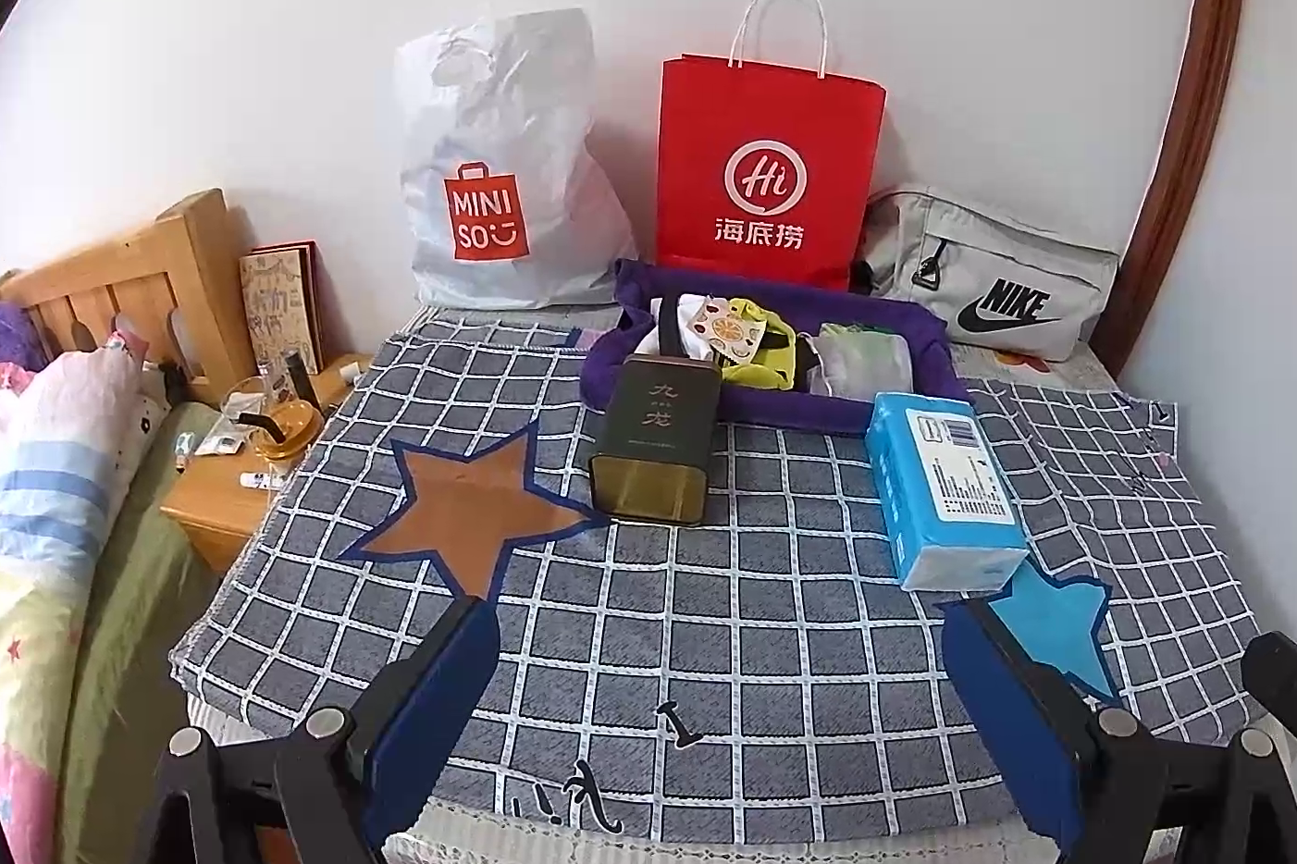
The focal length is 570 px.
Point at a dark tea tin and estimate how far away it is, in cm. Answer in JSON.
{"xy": [654, 439], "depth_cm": 37.8}
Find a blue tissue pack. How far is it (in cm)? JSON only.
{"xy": [947, 489], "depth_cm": 37.8}
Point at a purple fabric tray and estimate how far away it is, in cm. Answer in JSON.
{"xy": [822, 412], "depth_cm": 47.8}
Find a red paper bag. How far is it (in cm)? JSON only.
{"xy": [767, 171], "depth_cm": 54.4}
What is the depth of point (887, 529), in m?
0.41
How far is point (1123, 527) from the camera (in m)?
0.44
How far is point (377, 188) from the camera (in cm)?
63.7
